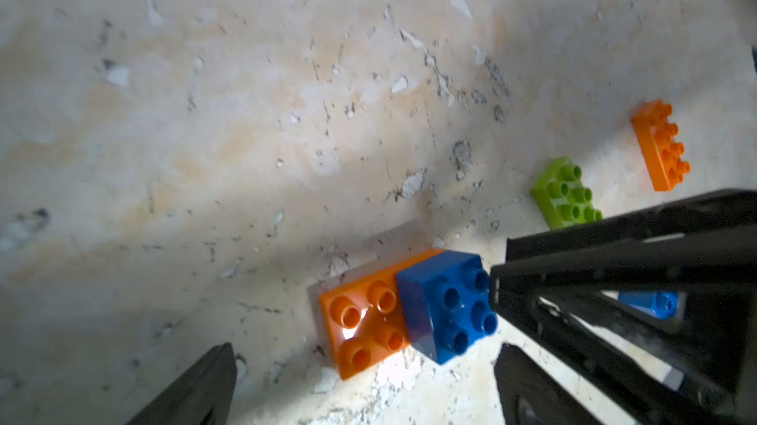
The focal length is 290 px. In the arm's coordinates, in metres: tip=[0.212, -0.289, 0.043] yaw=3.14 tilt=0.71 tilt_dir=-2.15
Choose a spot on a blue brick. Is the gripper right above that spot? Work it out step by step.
Blue brick: pixel (443, 287)
Spot straight below the gripper: (345, 336)
Gap right in the image ≈ 0.029 m
Gap up in the image ≈ 0.019 m
Image right, in the arm's axes = (cos(yaw), sin(yaw)) = (cos(3.14), sin(3.14)) = (-1.000, 0.002)
Image up, in the arm's axes = (-sin(yaw), cos(yaw)) = (-0.002, -1.000)
Move = gap right · image right + gap up · image up = 0.029 · (-1.000, 0.002) + 0.019 · (-0.002, -1.000) = (-0.029, -0.019) m
Goal = tip + move = (0.212, -0.289) + (-0.029, -0.019) = (0.183, -0.308) m
Length of the move = √((-0.029)² + (-0.019)²) = 0.035 m
Lined up (within 0.02 m)? 0.035 ≥ 0.02, so no
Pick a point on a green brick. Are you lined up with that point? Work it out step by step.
Green brick: pixel (560, 191)
Spot straight below the gripper: (345, 336)
Gap right in the image ≈ 0.131 m
Gap up in the image ≈ 0.059 m
Image right, in the arm's axes = (cos(yaw), sin(yaw)) = (cos(3.14), sin(3.14)) = (-1.000, 0.002)
Image up, in the arm's axes = (-sin(yaw), cos(yaw)) = (-0.002, -1.000)
Move = gap right · image right + gap up · image up = 0.131 · (-1.000, 0.002) + 0.059 · (-0.002, -1.000) = (-0.131, -0.059) m
Goal = tip + move = (0.212, -0.289) + (-0.131, -0.059) = (0.081, -0.348) m
Length of the move = √((-0.131)² + (-0.059)²) = 0.144 m
Lined up (within 0.02 m)? 0.144 ≥ 0.02, so no
